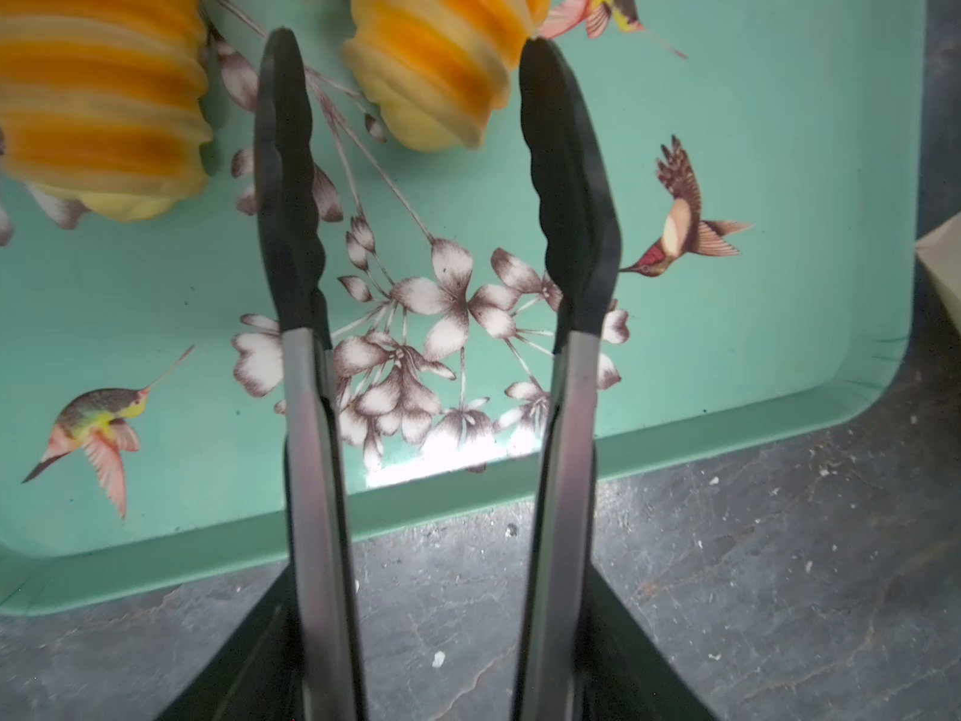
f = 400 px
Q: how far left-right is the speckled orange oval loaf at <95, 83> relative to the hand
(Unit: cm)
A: left by 9.8 centimetres
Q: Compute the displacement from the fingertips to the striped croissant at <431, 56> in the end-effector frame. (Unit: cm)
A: left by 0.0 centimetres, up by 10.8 centimetres and forward by 9.4 centimetres
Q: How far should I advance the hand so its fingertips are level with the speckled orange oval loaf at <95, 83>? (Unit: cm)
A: 7.6 centimetres
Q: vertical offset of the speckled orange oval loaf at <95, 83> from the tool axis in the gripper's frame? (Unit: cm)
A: up by 10.0 centimetres
